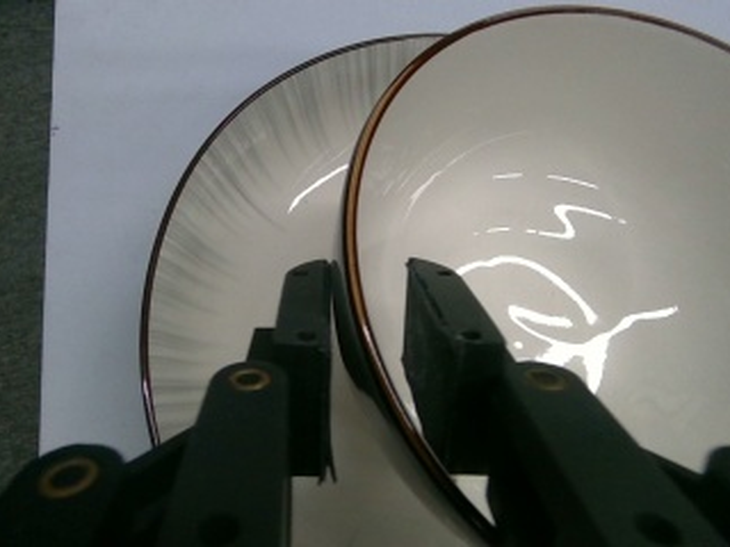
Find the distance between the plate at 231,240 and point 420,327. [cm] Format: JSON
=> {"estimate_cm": 6.9}
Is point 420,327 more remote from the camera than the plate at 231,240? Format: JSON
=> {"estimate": false}
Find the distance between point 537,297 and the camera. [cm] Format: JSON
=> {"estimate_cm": 14.5}
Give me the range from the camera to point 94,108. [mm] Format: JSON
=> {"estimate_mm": 158}
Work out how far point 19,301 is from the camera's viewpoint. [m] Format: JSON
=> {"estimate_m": 0.743}
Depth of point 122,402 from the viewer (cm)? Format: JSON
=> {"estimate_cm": 13.0}
